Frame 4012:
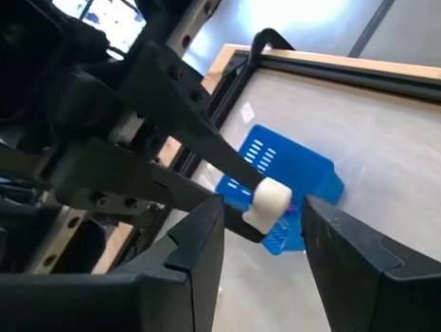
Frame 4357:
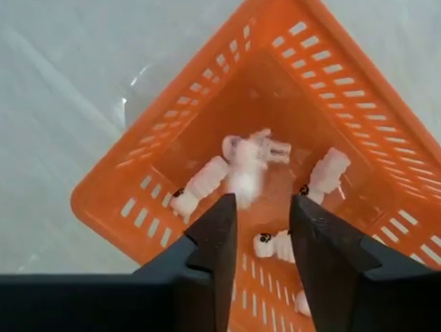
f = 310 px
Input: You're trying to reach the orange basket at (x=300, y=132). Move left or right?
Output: right
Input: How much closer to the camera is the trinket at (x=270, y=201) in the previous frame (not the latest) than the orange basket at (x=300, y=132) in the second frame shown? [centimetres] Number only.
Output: 5.5
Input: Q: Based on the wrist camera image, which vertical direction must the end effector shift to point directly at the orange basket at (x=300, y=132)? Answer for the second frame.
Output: up
